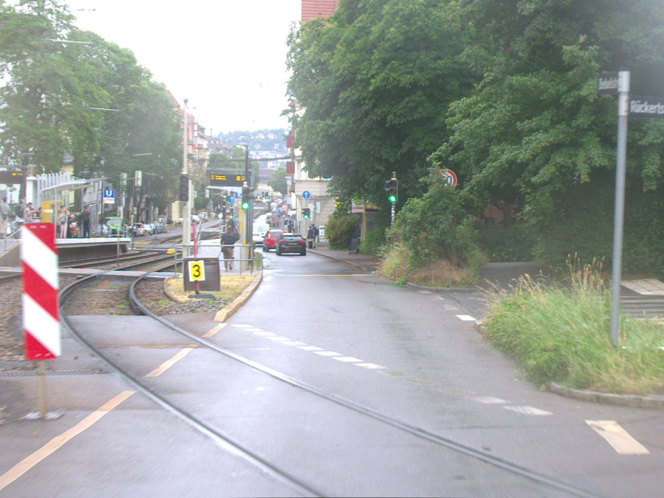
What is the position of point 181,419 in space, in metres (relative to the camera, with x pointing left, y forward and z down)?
(1.08, 10.21, 1.22)

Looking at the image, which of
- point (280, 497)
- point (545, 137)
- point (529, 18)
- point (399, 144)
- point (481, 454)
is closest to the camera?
point (280, 497)

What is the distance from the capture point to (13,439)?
10182mm

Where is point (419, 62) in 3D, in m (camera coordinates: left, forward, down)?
(-3.07, 50.00, -6.53)

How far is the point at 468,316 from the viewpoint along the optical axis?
2219 centimetres

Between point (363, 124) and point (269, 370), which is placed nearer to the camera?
point (269, 370)

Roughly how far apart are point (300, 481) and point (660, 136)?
72.0 ft

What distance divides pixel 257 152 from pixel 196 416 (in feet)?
190

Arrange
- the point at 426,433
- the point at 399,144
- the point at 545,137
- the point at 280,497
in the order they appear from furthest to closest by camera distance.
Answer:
the point at 399,144 > the point at 545,137 > the point at 426,433 > the point at 280,497

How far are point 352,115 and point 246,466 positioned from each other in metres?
45.0

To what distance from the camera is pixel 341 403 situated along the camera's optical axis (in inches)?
444

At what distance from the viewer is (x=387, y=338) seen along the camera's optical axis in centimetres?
1781

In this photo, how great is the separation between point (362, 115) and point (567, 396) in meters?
42.2

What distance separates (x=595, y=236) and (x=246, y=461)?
23325 mm

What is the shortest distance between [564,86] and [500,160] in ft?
6.97

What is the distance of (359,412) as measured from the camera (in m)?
11.0

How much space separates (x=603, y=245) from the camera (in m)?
30.9

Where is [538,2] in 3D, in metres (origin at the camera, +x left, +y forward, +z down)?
(-4.33, 29.77, -5.14)

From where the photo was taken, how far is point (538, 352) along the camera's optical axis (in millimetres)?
14787

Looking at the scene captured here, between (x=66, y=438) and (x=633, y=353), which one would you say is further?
(x=633, y=353)

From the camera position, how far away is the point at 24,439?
33.6ft

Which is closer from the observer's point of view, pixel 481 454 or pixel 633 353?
pixel 481 454

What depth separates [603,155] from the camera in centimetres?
2892
